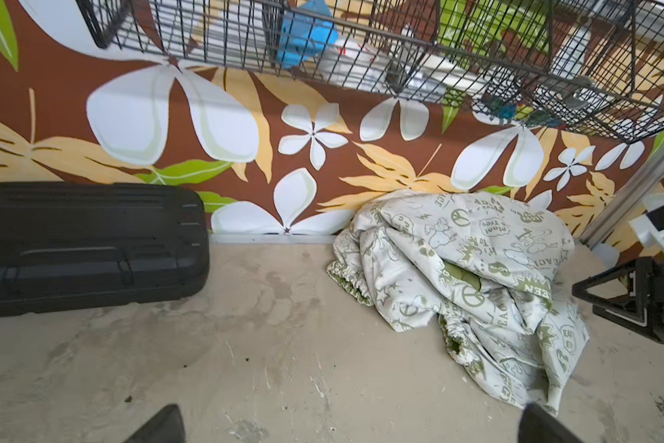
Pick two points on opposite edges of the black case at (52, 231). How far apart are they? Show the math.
Physical span ~ 14.3 cm
Endpoints: (48, 182), (59, 309)
Span in the image = sqrt((59 - 48)**2 + (309 - 182)**2) = 127 px
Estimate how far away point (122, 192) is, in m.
0.412
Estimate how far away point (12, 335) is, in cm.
33.5
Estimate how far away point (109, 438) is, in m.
0.300
